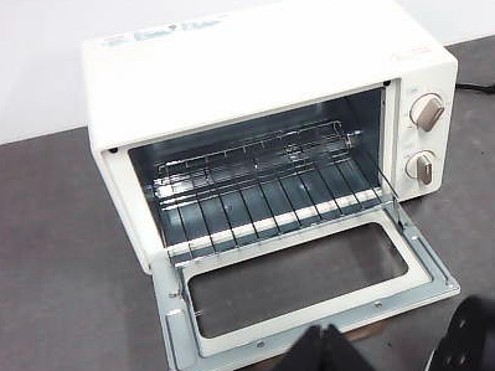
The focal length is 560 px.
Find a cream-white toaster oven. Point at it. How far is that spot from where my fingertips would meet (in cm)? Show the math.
Where the fingertips would meet: at (322, 343), depth ≈ 13.3 cm
Cream-white toaster oven: at (269, 70), depth ≈ 56.5 cm
Ahead = object depth − fingertip depth = 56.5 − 13.3 = 43.2 cm
Right of the fingertips ≈ -5.3 cm
Down from the fingertips ≈ -18.7 cm
Distance = √(ahead² + right² + down²) = √(43.2² + (-5.3)² + (-18.7)²) = 47.4 cm
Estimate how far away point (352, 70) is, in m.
0.553
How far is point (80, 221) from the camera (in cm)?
72.1
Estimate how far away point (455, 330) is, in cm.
37.2
